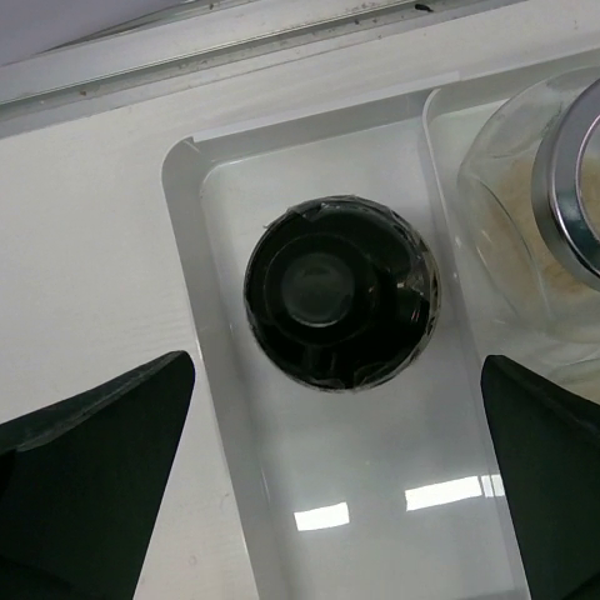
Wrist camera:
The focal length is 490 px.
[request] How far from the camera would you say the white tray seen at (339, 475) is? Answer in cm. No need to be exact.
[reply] 25 cm.
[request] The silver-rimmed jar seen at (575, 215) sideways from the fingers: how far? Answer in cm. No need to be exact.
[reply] 7 cm right.
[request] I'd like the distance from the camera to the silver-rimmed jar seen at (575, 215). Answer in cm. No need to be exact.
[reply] 14 cm.
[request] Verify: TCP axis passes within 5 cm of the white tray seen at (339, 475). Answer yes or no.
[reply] No.
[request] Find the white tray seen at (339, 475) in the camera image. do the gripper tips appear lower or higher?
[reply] Higher.
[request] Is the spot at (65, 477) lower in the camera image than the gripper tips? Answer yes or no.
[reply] Yes.
